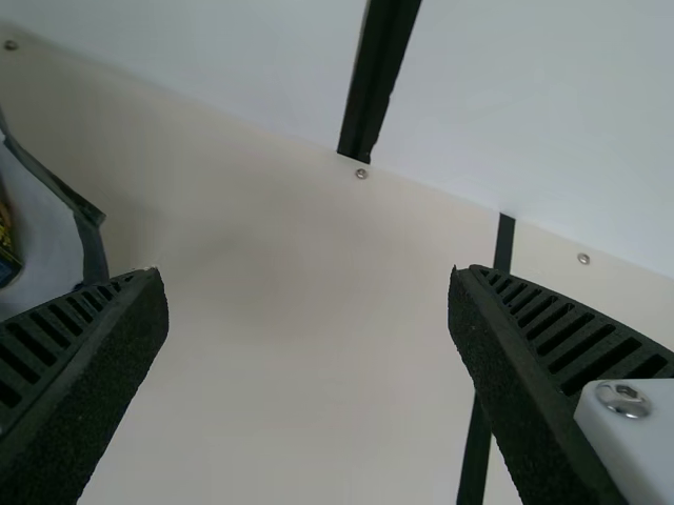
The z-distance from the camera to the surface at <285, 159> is forty-five centimetres.
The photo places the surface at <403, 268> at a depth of forty centimetres.
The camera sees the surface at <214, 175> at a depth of forty-two centimetres.
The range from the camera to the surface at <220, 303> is thirty-five centimetres.
